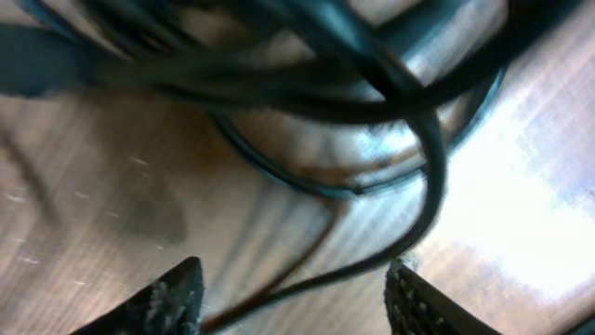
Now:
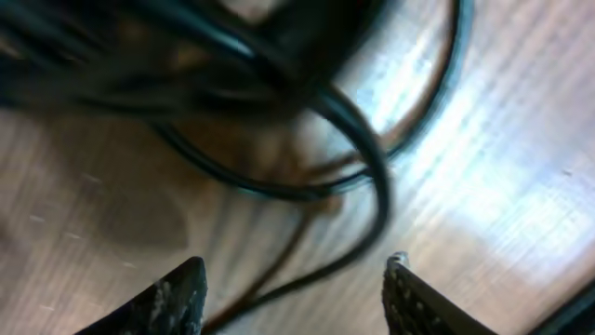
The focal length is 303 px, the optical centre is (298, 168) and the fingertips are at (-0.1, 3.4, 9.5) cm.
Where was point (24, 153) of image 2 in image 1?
[80, 131]
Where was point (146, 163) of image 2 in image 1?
[193, 150]
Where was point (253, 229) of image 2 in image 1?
[284, 222]
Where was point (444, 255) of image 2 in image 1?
[463, 264]
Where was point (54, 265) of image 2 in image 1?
[90, 242]
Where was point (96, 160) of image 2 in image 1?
[145, 144]
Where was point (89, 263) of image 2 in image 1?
[123, 244]
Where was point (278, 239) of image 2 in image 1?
[306, 235]
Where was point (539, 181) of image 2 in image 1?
[563, 202]
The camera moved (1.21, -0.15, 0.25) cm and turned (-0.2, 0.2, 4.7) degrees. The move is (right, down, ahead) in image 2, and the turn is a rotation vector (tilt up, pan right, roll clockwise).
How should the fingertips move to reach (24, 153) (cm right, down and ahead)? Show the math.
In image 1: (80, 131)
Lens distortion: small
Corrected for the turn = (80, 131) rotated by (0.2, -0.2, -4.7) degrees = (76, 148)
Disparity in x = 76 − 24 = 52 px
Pixels from centre = 76 − 298 = -222 px
Depth = (focal length × move right − pixels from centre × move ahead) / disparity = (303 × 1.21 − (-222) × 0.25) / 52 = (366.63 − (-55.5)) / 52 = 422.13 / 52 = 8.1 cm
Right of the camera = (x − centre x) × depth / focal length = (24 − 298) × 8.1 / 303 = -7.3 cm
Down from the camera = (y − centre y) × depth / focal length = (153 − 168) × 8.1 / 303 = -0.4 cm
From the fingertips = (right, down, depth) − fingertips = (-7.3, -0.4, 8.1) − (-0.1, 3.4, 9.5) = (-7.2, -3.8, -1.4) cm
Is that point where the fingertips would close? no
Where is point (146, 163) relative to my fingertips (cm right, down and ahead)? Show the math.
In image 1: (193, 150)
Lens distortion: small
Corrected for the turn = (193, 150) rotated by (0.2, -0.2, -4.7) degrees = (191, 158)
Disparity in x = 191 − 146 = 45 px
Pixels from centre = 191 − 298 = -107 px
Depth = (focal length × move right − pixels from centre × move ahead) / disparity = (303 × 1.21 − (-107) × 0.25) / 45 = (366.63 − (-26.75)) / 45 = 393.38 / 45 = 8.7 cm
Right of the camera = (x − centre x) × depth / focal length = (146 − 298) × 8.7 / 303 = -4.4 cm
Down from the camera = (y − centre y) × depth / focal length = (163 − 168) × 8.7 / 303 = -0.1 cm
From the fingertips = (right, down, depth) − fingertips = (-4.4, -0.1, 8.7) − (-0.1, 3.4, 9.5) = (-4.3, -3.5, -0.8) cm
Is that point where the fingertips would close? no
